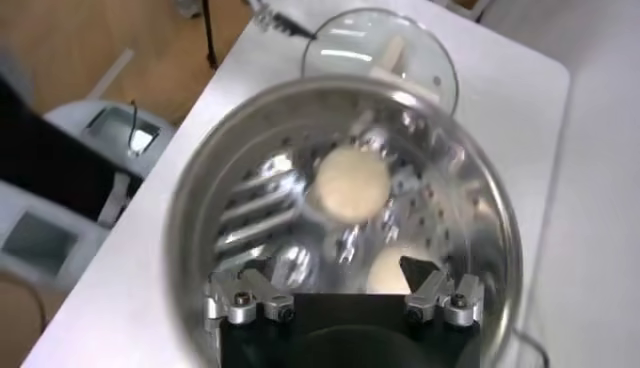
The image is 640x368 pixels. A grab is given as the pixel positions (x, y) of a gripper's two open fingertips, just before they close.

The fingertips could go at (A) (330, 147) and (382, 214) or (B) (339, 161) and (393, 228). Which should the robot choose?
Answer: A

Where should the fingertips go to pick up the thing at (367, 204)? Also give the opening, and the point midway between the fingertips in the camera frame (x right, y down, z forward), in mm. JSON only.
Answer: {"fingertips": [[308, 179], [393, 183]], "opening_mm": 90, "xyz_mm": [29, -7, 347]}

